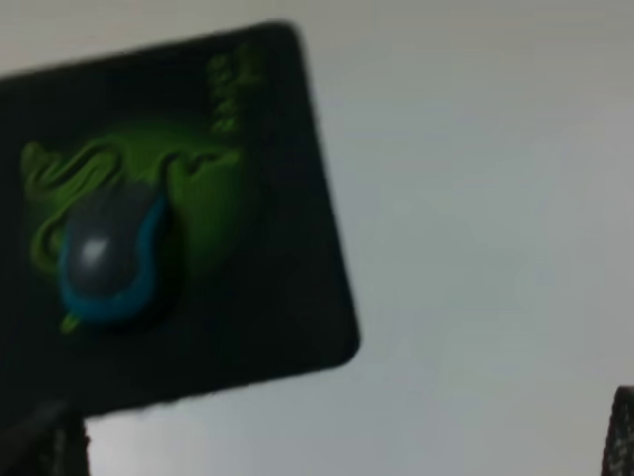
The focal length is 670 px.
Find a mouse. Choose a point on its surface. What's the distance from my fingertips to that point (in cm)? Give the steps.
Where the fingertips would meet: pixel (344, 445), depth ≈ 12.0 cm
Mouse: pixel (108, 268), depth ≈ 37.2 cm
Ahead = object depth - fingertip depth = 37.2 - 12.0 = 25.2 cm
Right of the fingertips ≈ -12.0 cm
Down from the fingertips ≈ -3.3 cm
Straight-line distance = √(ahead² + right² + down²) = √(25.2² + (-12.0)² + (-3.3)²) = 28.1 cm
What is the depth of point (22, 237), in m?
0.433
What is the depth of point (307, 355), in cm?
37.0
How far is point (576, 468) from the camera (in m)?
0.327
